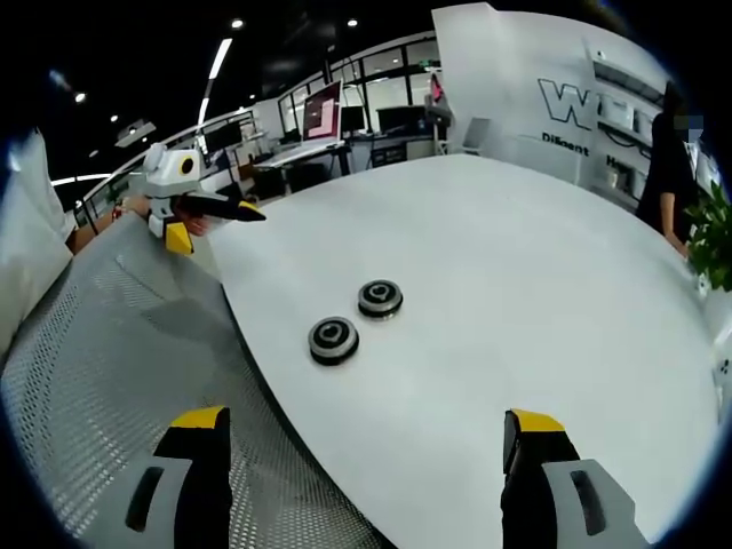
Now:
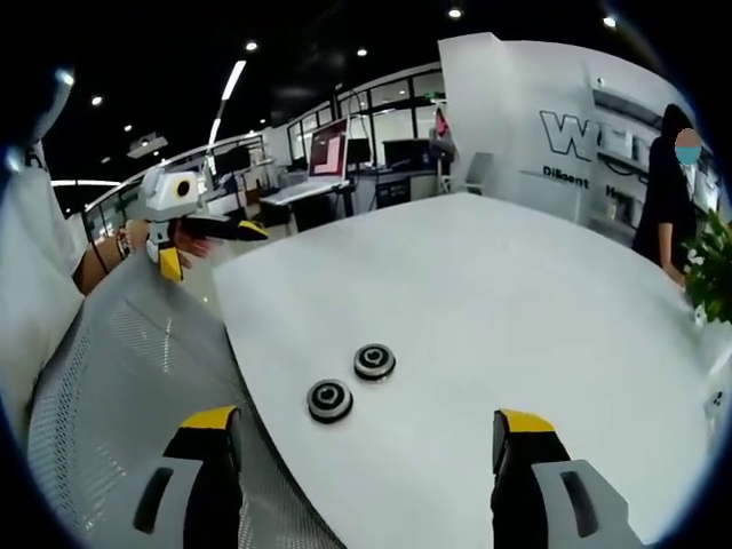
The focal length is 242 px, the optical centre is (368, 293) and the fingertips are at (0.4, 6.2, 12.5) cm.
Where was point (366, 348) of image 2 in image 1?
[371, 284]
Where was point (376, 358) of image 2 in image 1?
[382, 293]
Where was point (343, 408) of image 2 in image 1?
[348, 346]
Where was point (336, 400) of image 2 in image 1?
[340, 338]
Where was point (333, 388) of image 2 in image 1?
[337, 325]
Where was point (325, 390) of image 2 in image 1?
[328, 328]
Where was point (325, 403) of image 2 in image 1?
[328, 341]
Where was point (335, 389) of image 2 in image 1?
[339, 326]
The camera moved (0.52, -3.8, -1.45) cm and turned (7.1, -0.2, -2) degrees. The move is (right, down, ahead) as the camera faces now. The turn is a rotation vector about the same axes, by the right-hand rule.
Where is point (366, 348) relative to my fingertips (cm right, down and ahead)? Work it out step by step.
Same point in image 1: (371, 284)
Lens distortion: small
With the camera's turn undone = (371, 284) rotated by (-7.1, 0.2, 2) degrees = (372, 314)
Parallax in y = 314 − 348 = -34 px
Pixels from centre = 314 − 293 = 21 px
Depth = (focal length × move down − pixels from centre × move ahead) / parallax = (242 × (-3.8) − 21 × (-1.45)) / (-34) = (-919.6 − (-30.45)) / (-34) = -889.15 / (-34) = 26.2 cm
Right of the camera = (x − centre x) × depth / focal length = (366 − 368) × 26.2 / 242 = -0.2 cm
Down from the camera = (y − centre y) × depth / focal length = (348 − 293) × 26.2 / 242 = 6.0 cm
From the fingertips = (right, down, depth) − fingertips = (-0.2, 6.0, 26.2) − (0.4, 6.2, 12.5) = (-0.6, -0.2, 13.7) cm
Between the fingers? no
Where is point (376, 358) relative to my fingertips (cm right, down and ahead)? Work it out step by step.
Same point in image 1: (382, 293)
Lens distortion: small
With the camera's turn undone = (382, 293) rotated by (-7.1, 0.2, 2) degrees = (382, 324)
Parallax in y = 324 − 358 = -34 px
Pixels from centre = 324 − 293 = 31 px
Depth = (focal length × move down − pixels from centre × move ahead) / parallax = (242 × (-3.8) − 31 × (-1.45)) / (-34) = (-919.6 − (-44.95)) / (-34) = -874.65 / (-34) = 25.7 cm
Right of the camera ≈ 0.9 cm
Down from the camera ≈ 7.1 cm
From the fingertips = (right, down, depth) − fingertips = (0.9, 7.1, 25.7) − (0.4, 6.2, 12.5) = (0.5, 0.9, 13.2) cm
Between the fingers? no
